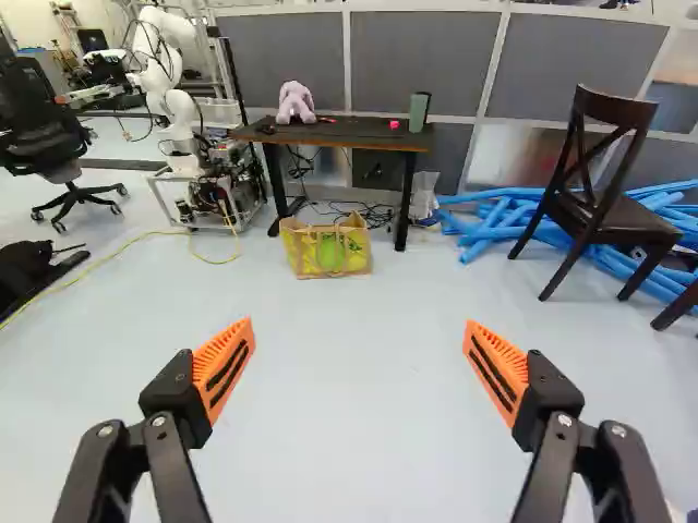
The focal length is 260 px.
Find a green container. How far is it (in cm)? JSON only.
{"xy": [418, 114], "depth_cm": 140.0}
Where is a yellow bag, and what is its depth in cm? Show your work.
Pixel: (297, 252)
Endpoints: (285, 249), (368, 242)
Apparent span = √((368 − 285)² + (249 − 242)²) = 83 px
True span ≈ 47.5 cm
Depth = focal length × true span / apparent span = 260 × 47.5 / 83 = 148.8 cm
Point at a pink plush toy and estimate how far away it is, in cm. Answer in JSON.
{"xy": [295, 100], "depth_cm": 155.4}
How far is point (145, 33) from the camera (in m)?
1.160
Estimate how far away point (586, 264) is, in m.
1.605
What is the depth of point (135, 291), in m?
1.430
